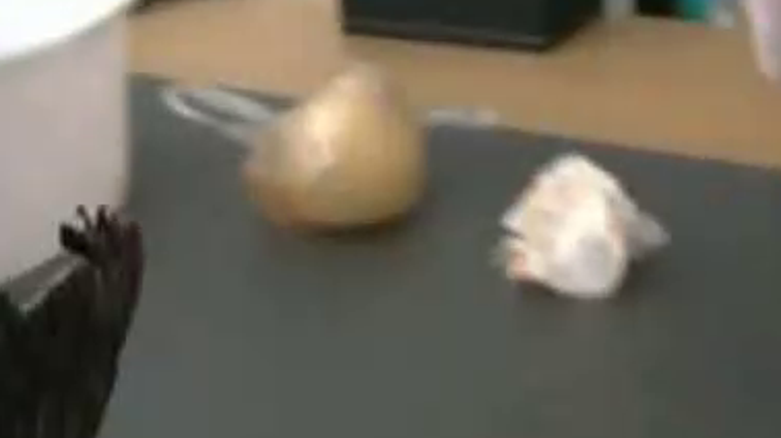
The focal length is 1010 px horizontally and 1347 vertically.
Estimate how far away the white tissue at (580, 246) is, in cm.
47.4
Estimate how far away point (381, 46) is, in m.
0.838
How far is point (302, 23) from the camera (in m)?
0.929
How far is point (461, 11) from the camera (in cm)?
81.6
